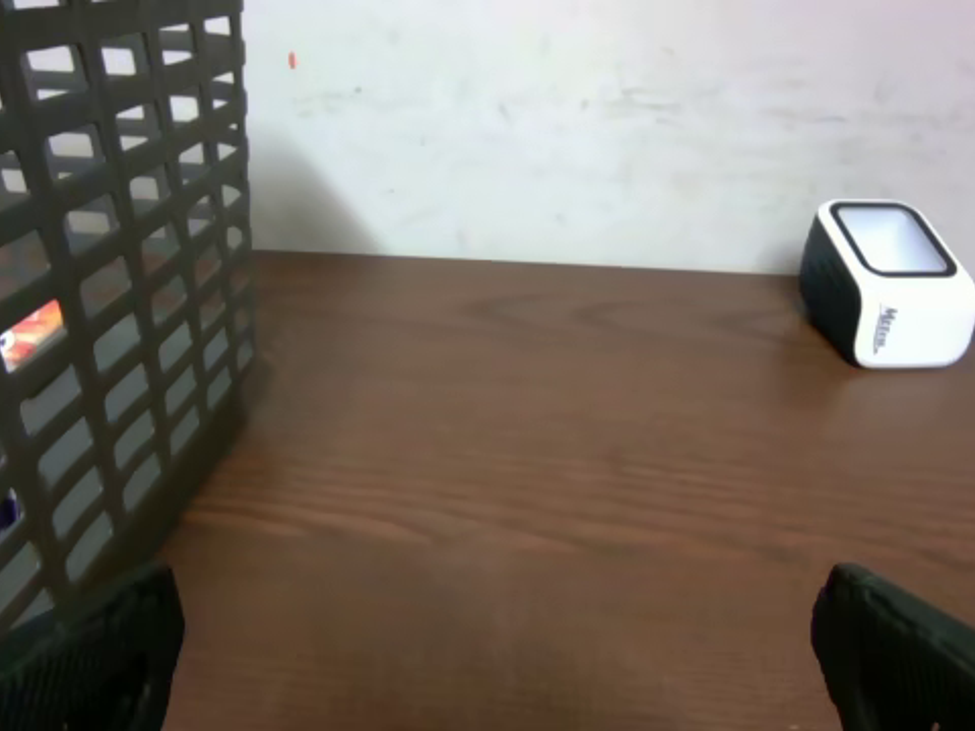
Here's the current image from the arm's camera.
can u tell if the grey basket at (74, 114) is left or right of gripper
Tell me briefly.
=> Relative to my fingers, the grey basket at (74, 114) is on my left.
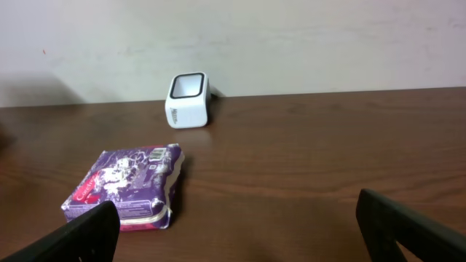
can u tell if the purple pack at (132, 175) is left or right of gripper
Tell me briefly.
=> Relative to my fingers, the purple pack at (132, 175) is on my left.
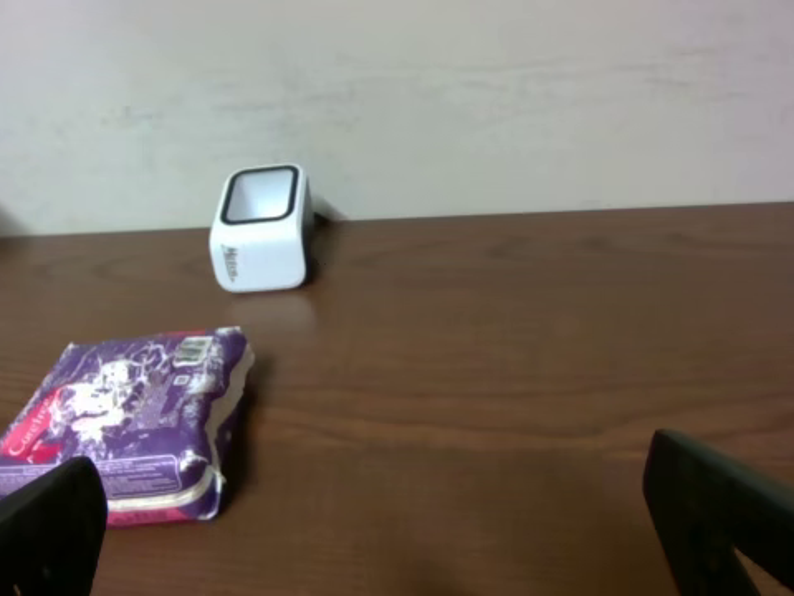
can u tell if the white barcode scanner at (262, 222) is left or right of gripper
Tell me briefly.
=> Relative to my fingers, the white barcode scanner at (262, 222) is on my left.
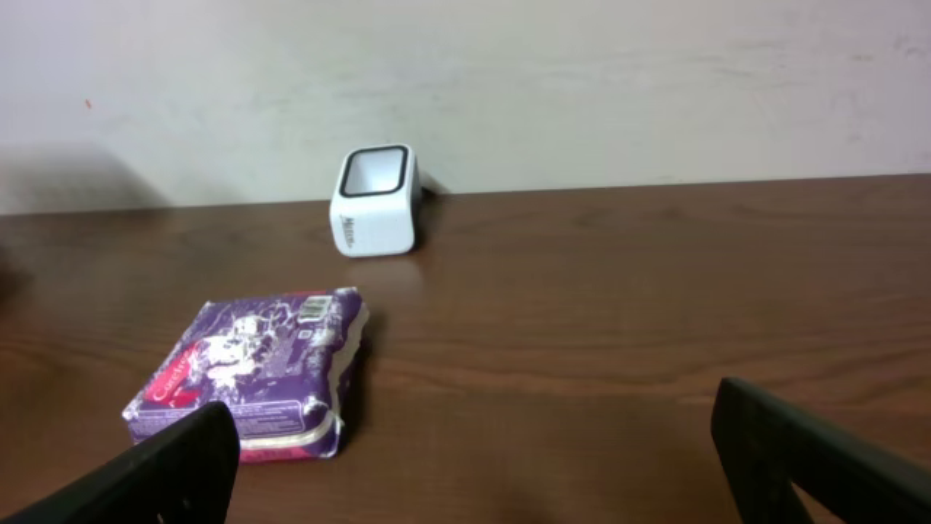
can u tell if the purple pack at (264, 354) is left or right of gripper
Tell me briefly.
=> Relative to my fingers, the purple pack at (264, 354) is on my left.
